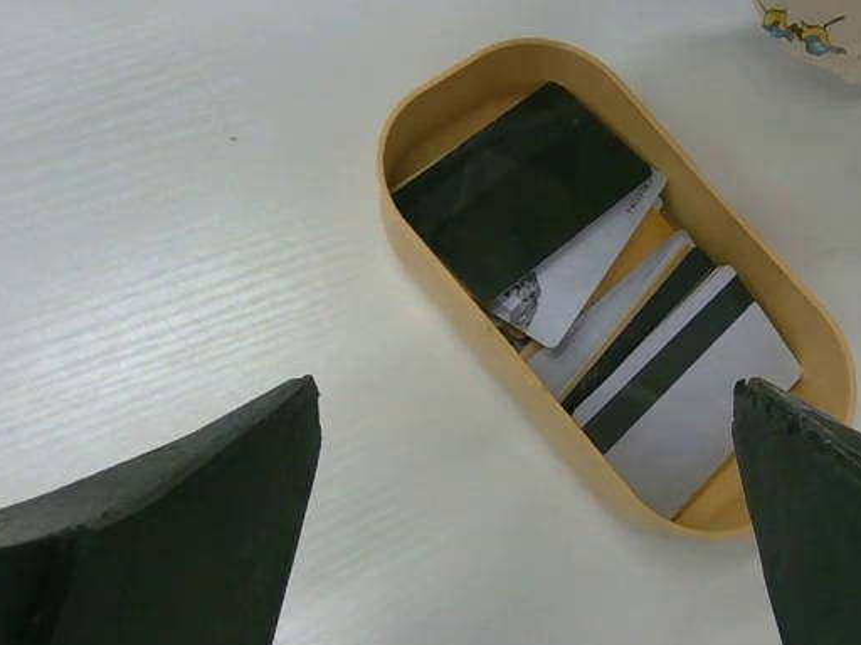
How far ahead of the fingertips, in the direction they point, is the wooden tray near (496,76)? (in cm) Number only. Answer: 16.2
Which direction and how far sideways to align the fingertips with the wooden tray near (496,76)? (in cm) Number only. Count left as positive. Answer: +1.2
